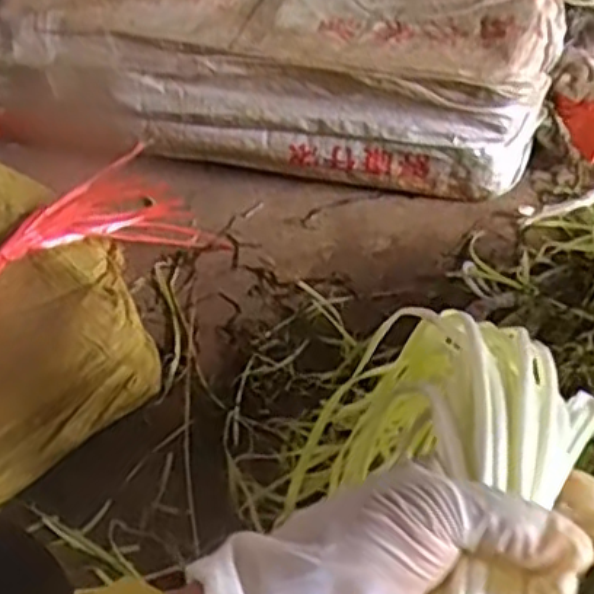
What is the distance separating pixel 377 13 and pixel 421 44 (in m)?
0.090

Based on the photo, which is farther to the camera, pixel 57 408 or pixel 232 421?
pixel 232 421

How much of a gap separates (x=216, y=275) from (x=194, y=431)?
199mm

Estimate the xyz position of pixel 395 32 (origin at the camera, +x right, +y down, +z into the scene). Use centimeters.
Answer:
(10.9, -29.3, 92.4)

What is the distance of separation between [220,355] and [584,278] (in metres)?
0.368

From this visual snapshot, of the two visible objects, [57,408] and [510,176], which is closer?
[57,408]

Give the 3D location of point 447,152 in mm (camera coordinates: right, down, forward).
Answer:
(165, -159, 918)

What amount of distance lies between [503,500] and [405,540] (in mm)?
38

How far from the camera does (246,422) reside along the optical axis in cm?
78.2

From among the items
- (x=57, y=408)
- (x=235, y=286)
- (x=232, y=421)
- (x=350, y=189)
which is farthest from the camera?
(x=350, y=189)

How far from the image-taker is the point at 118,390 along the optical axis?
29.32 inches

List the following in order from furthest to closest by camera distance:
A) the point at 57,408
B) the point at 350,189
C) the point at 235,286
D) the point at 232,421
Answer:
the point at 350,189
the point at 235,286
the point at 232,421
the point at 57,408

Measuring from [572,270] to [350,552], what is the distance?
2.095 feet

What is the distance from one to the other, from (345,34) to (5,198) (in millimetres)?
407

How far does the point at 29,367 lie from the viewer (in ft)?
2.251

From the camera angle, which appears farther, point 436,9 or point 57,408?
point 436,9

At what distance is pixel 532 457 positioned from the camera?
332mm

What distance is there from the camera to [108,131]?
1139 mm

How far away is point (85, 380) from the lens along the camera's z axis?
0.682m

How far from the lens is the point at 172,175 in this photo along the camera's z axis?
1028 mm

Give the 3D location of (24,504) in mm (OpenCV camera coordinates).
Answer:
(-239, 181, 727)

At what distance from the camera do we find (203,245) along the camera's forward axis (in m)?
0.949

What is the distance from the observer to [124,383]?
745mm
